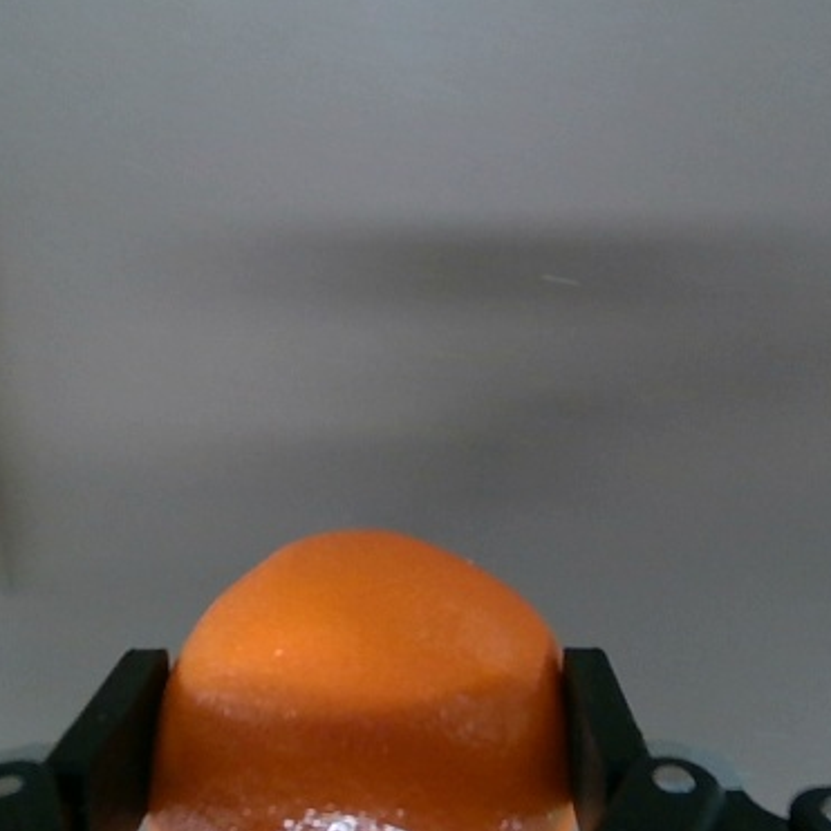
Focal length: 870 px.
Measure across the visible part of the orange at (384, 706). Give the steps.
Physical span ~ 6.4 cm
Edge pixels: (162, 706), (561, 706)
Span in pixels = 561 - 162 = 399 px
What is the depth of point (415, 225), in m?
0.350
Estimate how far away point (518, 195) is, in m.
0.346
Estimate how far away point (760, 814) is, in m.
0.111
